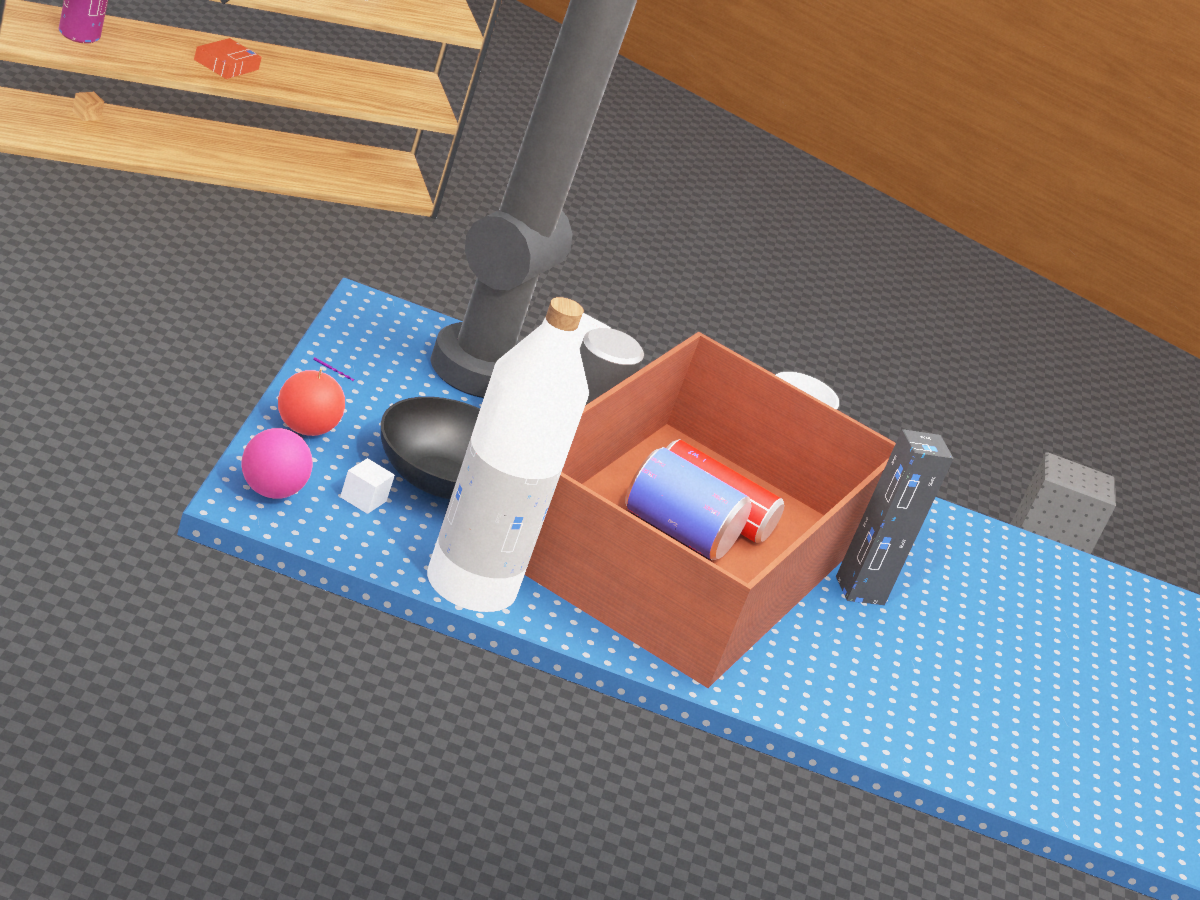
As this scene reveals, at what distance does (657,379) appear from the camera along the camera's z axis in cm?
234.7

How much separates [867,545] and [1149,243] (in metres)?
2.68

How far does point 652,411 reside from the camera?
2390 millimetres

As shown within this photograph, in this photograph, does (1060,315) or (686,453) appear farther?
(1060,315)

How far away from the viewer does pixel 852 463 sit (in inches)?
93.03

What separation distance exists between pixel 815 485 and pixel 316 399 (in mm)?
555

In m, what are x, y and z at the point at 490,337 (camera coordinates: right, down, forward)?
(-0.117, -0.120, 2.375)

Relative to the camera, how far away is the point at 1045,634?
234.5cm

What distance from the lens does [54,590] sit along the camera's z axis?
2988 millimetres

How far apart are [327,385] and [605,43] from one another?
1.427 ft

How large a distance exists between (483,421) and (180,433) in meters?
1.48

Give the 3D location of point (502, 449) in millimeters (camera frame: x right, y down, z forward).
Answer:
(-87, 0, 1986)

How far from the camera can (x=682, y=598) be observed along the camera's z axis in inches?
81.33

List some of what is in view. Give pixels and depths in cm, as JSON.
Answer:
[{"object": "bottle", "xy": [512, 465], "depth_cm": 199.0}, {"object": "block", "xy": [367, 486], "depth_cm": 214.0}]

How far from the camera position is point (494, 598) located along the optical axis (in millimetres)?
2074

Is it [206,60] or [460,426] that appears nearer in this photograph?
[460,426]

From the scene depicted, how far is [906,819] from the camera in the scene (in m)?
3.14

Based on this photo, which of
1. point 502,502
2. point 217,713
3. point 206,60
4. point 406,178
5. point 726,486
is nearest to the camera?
point 502,502
